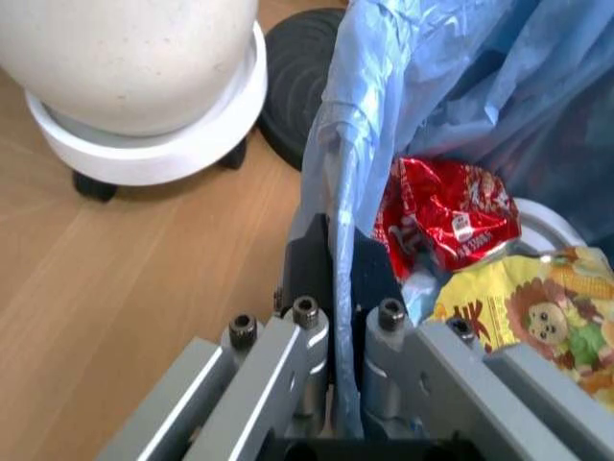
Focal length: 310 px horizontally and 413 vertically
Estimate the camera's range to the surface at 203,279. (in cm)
I'd estimate 47.1 cm.

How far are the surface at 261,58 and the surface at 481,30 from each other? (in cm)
Best guess: 44.8 cm.

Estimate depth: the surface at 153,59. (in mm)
It's 350 mm away.

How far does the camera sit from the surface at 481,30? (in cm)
15.6 cm from the camera.

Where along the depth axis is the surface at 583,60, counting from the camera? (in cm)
16.1 cm or so.

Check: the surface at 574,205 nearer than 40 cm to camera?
Yep.

